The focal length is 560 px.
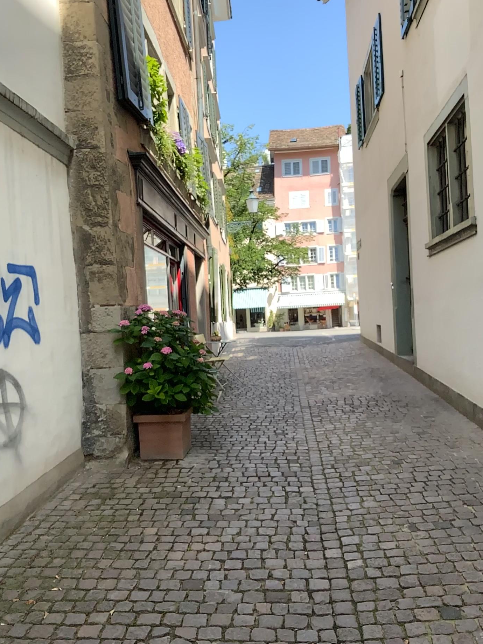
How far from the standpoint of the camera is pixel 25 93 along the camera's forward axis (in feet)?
12.9

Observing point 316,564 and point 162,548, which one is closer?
point 316,564

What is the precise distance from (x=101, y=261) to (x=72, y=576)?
8.72 ft

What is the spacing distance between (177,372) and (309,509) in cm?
176

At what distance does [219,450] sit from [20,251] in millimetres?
2363

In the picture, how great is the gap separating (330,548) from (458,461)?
1714 millimetres

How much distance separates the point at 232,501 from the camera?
3824 millimetres

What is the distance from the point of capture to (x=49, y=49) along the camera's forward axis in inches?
173

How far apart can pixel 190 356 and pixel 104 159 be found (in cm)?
189

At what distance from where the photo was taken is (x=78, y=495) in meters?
3.97

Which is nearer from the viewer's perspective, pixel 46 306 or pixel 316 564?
pixel 316 564

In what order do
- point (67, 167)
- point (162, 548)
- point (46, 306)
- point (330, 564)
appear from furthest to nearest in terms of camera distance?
point (67, 167)
point (46, 306)
point (162, 548)
point (330, 564)

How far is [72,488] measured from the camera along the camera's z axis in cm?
412

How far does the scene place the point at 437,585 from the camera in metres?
2.61

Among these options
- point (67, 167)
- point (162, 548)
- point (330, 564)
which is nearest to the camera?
point (330, 564)

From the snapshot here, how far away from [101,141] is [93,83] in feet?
1.53

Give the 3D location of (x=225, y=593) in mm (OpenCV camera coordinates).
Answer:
(-79, 1294, 2681)

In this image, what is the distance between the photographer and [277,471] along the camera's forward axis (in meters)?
4.34

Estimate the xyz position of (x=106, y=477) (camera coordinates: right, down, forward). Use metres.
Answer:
(-1.04, 1.20, 4.34)

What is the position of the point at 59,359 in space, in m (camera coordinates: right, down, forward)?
(-1.37, 0.28, 4.25)

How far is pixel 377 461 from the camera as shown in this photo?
4436 millimetres

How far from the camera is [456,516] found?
3302 mm

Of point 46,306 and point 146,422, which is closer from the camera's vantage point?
point 46,306
